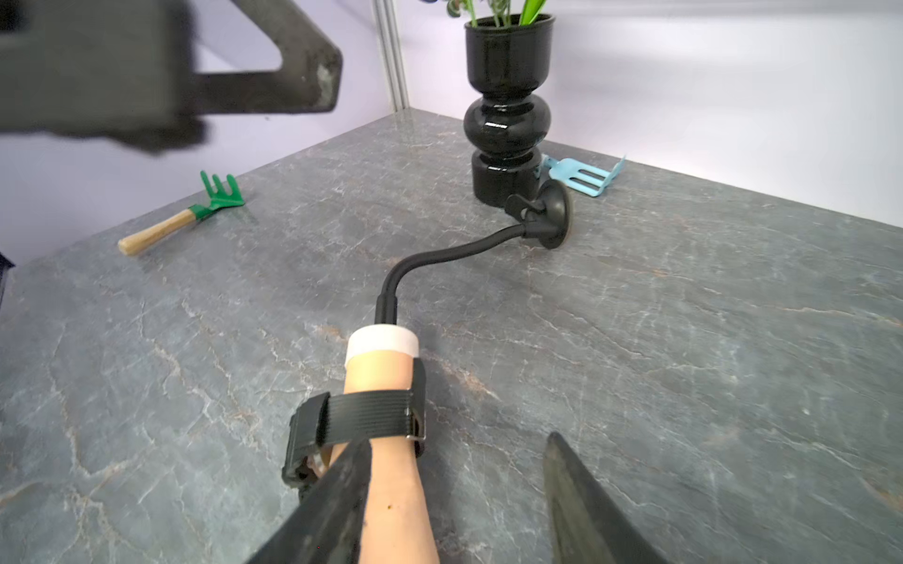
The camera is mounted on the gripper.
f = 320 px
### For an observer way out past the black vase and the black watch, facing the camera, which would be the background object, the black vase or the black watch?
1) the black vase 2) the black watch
2) the black watch

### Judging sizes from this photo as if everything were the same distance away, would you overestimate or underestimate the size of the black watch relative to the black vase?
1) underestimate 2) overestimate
2) overestimate

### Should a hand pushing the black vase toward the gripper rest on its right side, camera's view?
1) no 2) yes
2) yes

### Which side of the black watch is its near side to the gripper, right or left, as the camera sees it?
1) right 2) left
1) right

